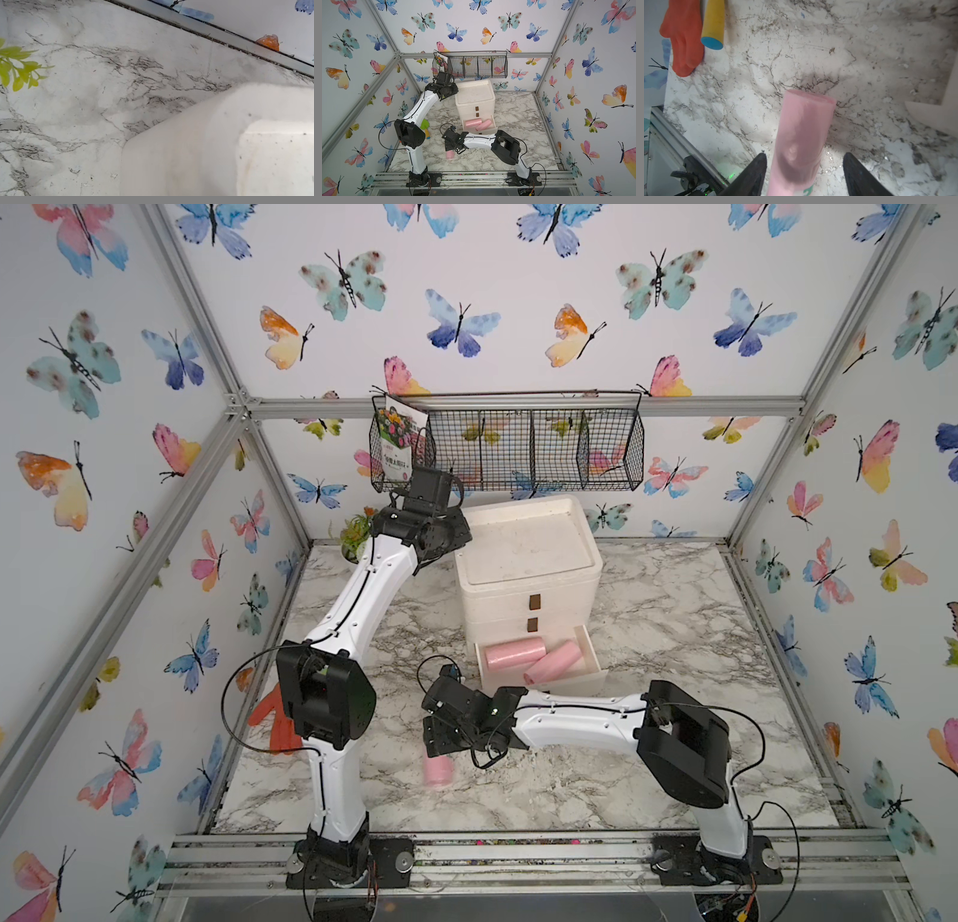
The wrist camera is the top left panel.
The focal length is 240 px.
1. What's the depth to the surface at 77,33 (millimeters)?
Roughly 357 mm.
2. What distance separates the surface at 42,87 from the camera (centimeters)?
33.4 cm or so.
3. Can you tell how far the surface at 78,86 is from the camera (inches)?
The camera is 13.6 in from the surface at 78,86.
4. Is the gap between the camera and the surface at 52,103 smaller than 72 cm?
yes
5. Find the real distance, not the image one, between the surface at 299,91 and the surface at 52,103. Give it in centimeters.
roughly 30.5 cm
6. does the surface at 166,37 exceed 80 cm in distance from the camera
no
